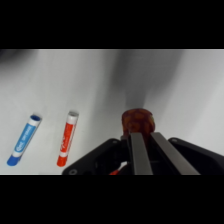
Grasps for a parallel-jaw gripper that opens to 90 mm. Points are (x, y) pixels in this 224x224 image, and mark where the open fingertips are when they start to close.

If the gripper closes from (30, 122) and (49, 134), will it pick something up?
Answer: No

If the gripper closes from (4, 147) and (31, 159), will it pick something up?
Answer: Yes

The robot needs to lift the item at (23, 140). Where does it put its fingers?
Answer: [[13, 137], [34, 146]]

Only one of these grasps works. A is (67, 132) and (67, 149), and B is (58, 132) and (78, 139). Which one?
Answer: B

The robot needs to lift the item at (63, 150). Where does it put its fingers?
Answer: [[57, 138], [77, 143]]

